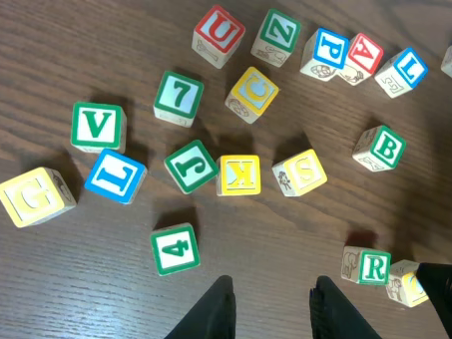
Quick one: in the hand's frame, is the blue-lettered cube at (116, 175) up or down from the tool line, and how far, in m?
0.023 metres down
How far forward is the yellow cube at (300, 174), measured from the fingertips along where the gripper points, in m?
0.167 metres
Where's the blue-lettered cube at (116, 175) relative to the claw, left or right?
left
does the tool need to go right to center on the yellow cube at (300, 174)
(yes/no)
yes
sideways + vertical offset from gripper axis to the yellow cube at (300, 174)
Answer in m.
0.025 metres to the right and 0.040 metres down
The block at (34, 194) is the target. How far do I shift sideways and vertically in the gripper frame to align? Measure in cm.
15.1 centimetres to the left and 2.7 centimetres down
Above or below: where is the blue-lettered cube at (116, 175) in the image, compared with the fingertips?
above
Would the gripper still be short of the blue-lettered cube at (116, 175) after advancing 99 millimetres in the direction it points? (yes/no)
yes
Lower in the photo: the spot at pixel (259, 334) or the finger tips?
the spot at pixel (259, 334)
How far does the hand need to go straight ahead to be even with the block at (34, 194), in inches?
4.3 inches
